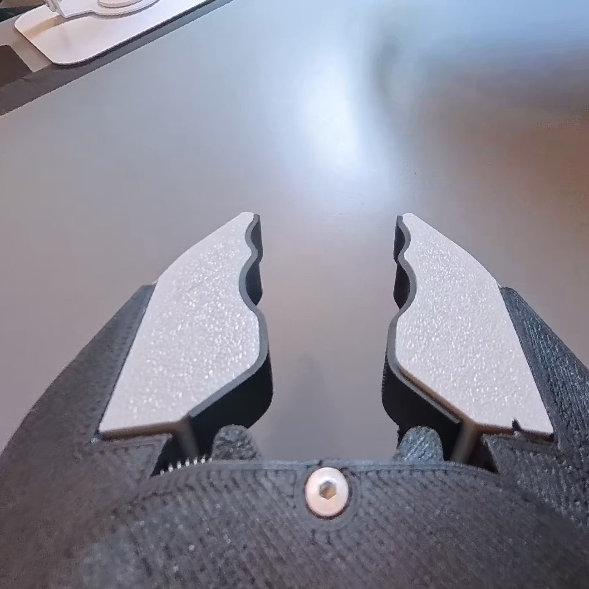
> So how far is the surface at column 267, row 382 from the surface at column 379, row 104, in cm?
About 24.9 centimetres, straight-line.
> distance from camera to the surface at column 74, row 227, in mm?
Somewhere near 251 millimetres.
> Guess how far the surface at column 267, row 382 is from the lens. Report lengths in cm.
Its depth is about 8.2 centimetres.
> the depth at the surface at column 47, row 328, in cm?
About 22.0 centimetres from the camera.
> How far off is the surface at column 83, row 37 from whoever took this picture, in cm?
Close to 36.3 centimetres.
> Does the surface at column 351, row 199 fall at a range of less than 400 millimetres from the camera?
yes
